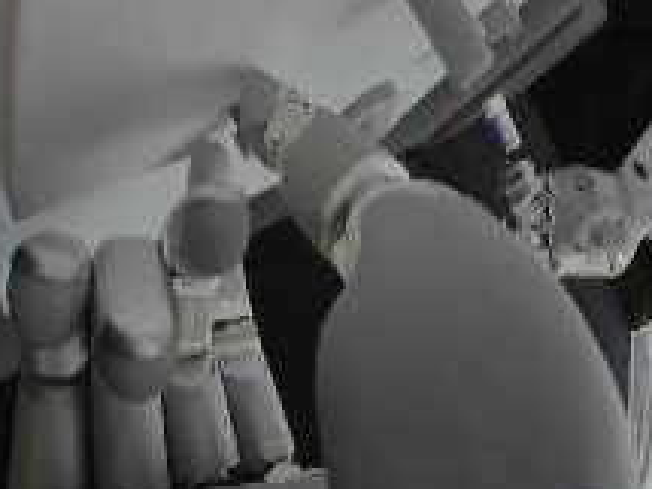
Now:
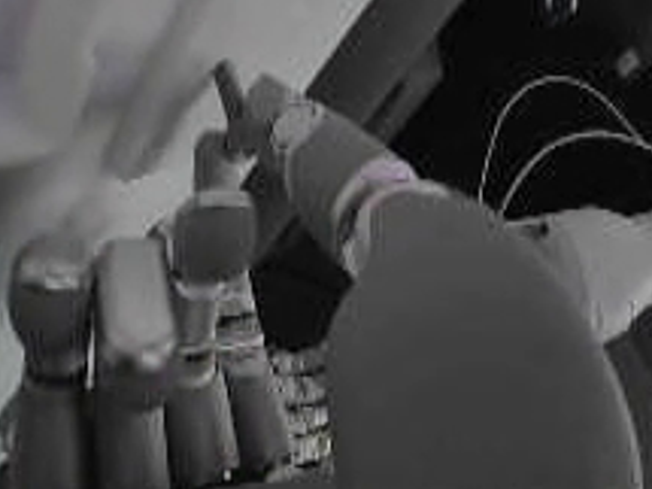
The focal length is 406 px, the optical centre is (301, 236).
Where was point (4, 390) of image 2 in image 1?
[362, 88]
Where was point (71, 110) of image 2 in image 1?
out of view
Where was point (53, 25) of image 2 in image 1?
out of view
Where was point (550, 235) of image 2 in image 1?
out of view
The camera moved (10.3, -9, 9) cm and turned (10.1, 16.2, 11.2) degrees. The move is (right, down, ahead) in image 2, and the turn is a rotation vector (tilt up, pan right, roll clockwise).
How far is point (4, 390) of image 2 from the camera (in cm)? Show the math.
Same point in image 1: (362, 88)
Lens distortion: too large to triangulate
Depth by eye ≈ 16.3 cm
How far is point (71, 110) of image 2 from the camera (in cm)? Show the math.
Same point in image 1: out of view, so can't triangulate
Depth by eye ≈ 9.4 cm
